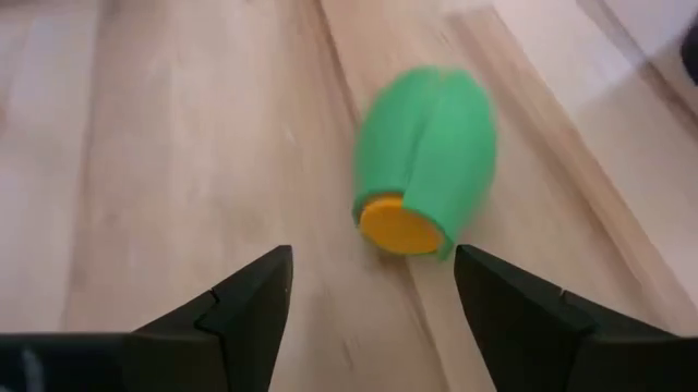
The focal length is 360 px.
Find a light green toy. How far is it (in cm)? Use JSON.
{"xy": [428, 137], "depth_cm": 11.6}
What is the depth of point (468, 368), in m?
0.121
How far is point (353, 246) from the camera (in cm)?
14.3
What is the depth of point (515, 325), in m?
0.077
